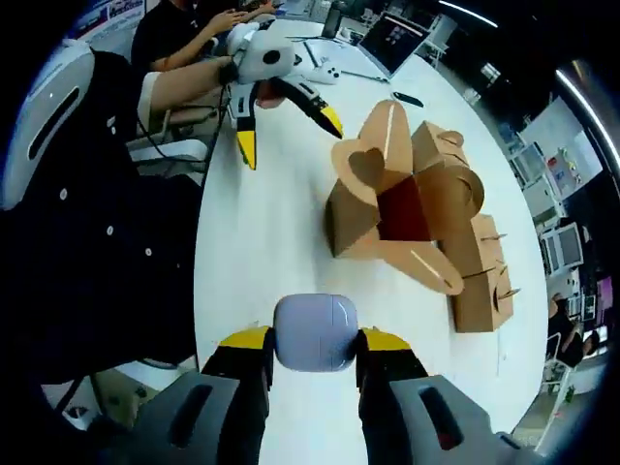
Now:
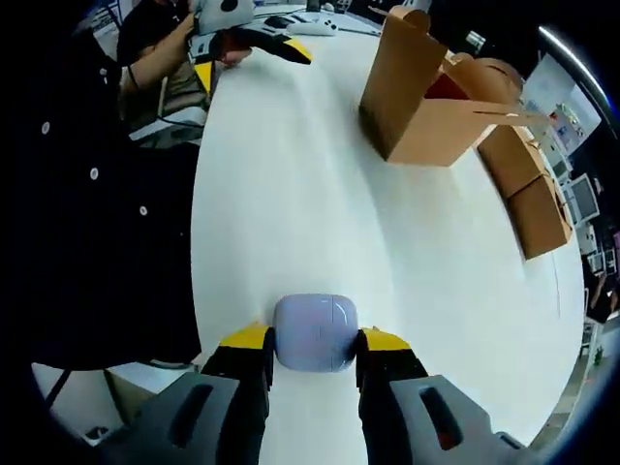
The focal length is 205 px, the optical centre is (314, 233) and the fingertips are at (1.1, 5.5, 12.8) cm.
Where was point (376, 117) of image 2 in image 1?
[335, 219]
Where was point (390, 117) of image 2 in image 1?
[342, 230]
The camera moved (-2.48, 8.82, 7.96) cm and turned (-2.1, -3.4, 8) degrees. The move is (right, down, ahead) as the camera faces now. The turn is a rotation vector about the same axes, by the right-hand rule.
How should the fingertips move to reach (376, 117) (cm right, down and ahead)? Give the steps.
In image 1: (335, 219)
Lens distortion: too large to triangulate
Depth by eye ~ 18.2 cm
Right of the camera ~ 6.4 cm
Down from the camera ~ -12.0 cm
Offset = (right, down, depth) - fingertips = (6.4, -12.0, 18.2) - (1.1, 5.5, 12.8) = (5.3, -17.5, 5.4) cm
Between the fingers? no
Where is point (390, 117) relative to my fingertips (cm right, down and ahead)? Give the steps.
In image 1: (342, 230)
Lens distortion: too large to triangulate
Depth by eye ~ 15.7 cm
Right of the camera ~ 7.0 cm
Down from the camera ~ -10.6 cm
Offset = (right, down, depth) - fingertips = (7.0, -10.6, 15.7) - (1.1, 5.5, 12.8) = (5.9, -16.1, 2.9) cm
Between the fingers? no
